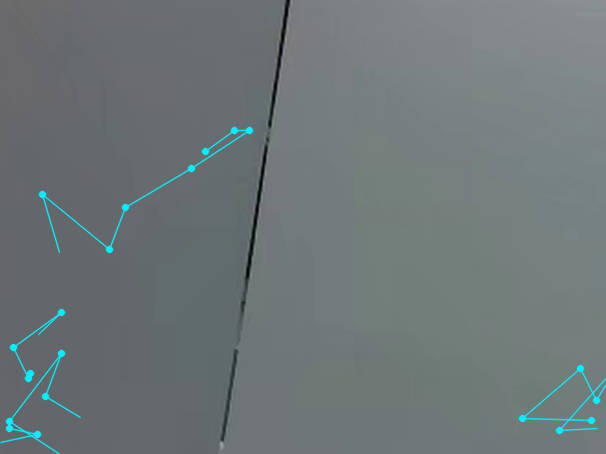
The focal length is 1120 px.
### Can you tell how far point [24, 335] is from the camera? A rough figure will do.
about 64 centimeters

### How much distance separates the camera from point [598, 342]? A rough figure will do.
about 80 centimeters

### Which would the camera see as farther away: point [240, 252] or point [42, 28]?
point [240, 252]

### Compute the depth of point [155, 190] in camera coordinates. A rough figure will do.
about 75 centimeters

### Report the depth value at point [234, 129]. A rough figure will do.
about 85 centimeters

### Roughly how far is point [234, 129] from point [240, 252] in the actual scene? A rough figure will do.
about 9 centimeters

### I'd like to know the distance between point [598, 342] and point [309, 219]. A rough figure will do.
about 24 centimeters

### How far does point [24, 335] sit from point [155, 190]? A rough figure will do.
about 16 centimeters

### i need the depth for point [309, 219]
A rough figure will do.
about 88 centimeters

